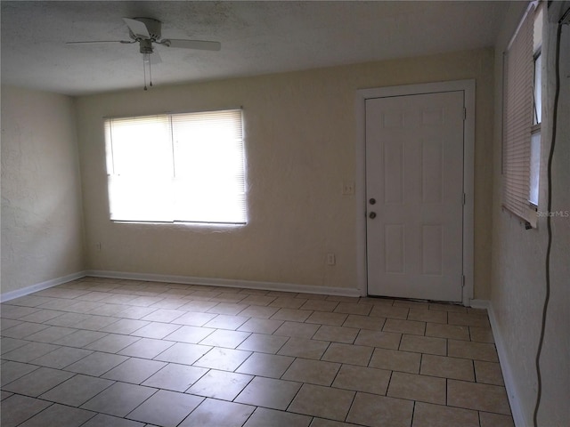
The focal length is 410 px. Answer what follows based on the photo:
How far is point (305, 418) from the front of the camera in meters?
2.26

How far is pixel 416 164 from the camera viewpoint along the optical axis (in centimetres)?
397

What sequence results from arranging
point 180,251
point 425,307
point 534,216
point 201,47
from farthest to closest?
point 180,251
point 425,307
point 201,47
point 534,216

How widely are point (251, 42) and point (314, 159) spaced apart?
143cm

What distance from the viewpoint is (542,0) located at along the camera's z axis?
167 cm

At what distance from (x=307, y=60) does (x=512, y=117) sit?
202 cm

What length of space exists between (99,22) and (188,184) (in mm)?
2344

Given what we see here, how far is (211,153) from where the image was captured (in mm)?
4824

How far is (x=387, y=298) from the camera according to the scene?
421 centimetres

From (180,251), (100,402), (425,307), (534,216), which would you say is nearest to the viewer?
(534,216)

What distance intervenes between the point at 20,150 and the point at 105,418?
3.72 meters

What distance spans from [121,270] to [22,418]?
3253 mm

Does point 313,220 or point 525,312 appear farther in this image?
point 313,220

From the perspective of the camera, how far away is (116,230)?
5488 mm

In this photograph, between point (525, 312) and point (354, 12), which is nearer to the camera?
point (525, 312)

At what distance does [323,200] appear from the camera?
172 inches

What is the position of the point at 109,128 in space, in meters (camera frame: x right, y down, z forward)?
(-2.29, -1.11, 5.37)

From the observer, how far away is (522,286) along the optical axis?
6.94 feet

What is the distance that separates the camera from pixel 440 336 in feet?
10.6

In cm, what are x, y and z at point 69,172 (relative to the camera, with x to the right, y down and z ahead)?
(-283, -55, 544)

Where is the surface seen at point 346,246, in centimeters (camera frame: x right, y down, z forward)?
(64, 35, 434)

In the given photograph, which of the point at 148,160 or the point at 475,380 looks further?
the point at 148,160

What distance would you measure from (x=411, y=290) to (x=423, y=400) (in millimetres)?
1831
